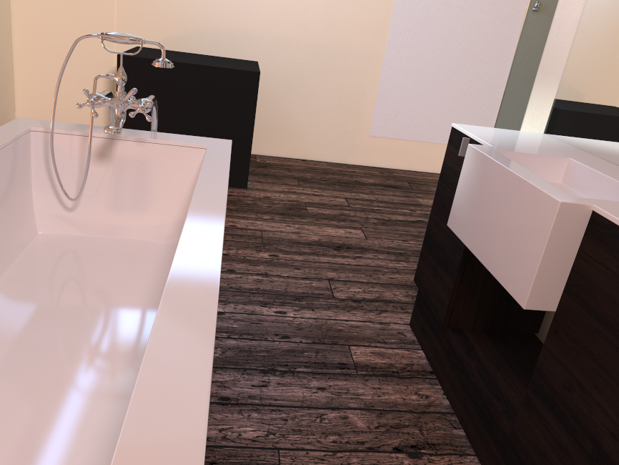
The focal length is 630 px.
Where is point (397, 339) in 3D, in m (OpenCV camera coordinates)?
(0.35, 0.43, 2.52)

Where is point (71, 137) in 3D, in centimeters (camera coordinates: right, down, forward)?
(-86, -34, 232)

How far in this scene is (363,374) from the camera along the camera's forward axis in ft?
7.34

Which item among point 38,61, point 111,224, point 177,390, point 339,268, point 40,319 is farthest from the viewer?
point 38,61

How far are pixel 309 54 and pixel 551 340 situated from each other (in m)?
4.05

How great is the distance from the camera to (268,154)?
539 centimetres

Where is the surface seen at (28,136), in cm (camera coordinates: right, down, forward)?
(-99, -34, 227)

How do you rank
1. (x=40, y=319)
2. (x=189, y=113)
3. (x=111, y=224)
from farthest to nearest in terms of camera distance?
(x=189, y=113)
(x=111, y=224)
(x=40, y=319)

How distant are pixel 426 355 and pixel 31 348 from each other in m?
1.42

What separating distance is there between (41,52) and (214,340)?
15.2ft

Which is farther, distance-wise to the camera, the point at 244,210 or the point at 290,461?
the point at 244,210

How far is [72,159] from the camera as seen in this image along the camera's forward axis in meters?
2.33

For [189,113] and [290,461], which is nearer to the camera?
[290,461]

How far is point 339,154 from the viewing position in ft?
17.9

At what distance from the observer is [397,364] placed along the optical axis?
2.33 metres

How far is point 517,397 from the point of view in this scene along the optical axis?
6.00 feet

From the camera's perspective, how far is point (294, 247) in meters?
3.36

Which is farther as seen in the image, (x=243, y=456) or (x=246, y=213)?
(x=246, y=213)

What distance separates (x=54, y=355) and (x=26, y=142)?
989 mm

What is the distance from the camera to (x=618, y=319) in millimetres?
1245

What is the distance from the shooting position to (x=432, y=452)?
1.87m

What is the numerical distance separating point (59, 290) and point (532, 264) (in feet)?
4.44

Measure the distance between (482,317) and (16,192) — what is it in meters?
1.66
